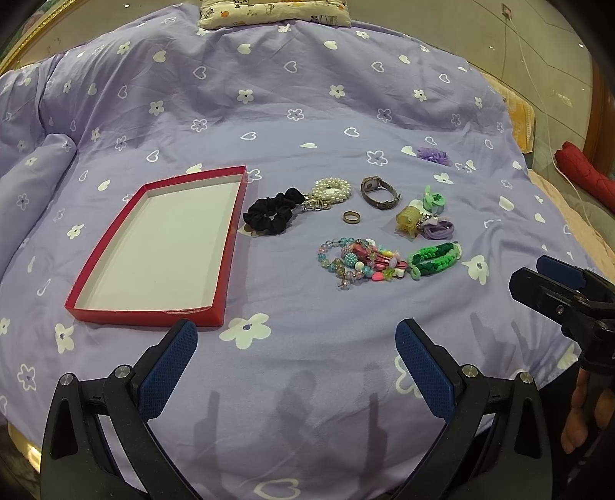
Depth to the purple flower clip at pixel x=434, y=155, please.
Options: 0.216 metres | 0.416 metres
0.416 metres
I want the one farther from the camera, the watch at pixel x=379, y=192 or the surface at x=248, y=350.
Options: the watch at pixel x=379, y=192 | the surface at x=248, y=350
the watch at pixel x=379, y=192
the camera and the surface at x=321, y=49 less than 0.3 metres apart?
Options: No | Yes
No
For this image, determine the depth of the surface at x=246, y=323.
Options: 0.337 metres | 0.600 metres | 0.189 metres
0.189 metres
